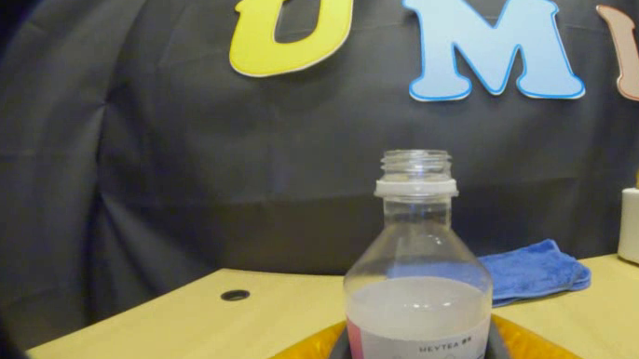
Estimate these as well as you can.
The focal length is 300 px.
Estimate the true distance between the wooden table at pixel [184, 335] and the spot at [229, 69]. 653 mm
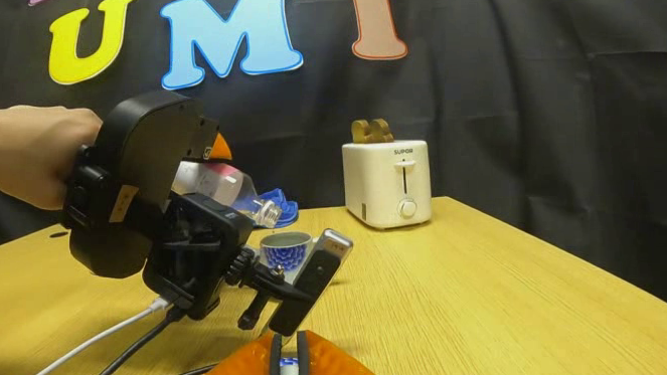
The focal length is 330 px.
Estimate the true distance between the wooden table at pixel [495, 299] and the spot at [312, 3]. 822 mm
